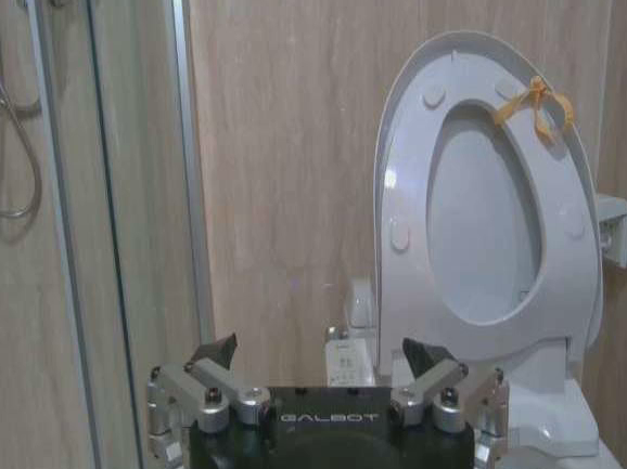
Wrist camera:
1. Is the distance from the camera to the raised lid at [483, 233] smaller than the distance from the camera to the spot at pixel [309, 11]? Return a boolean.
true
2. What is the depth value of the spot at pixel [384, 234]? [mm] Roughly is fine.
619 millimeters
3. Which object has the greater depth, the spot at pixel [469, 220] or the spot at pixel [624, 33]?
the spot at pixel [624, 33]
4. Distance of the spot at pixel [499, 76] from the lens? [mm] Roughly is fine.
654 millimeters
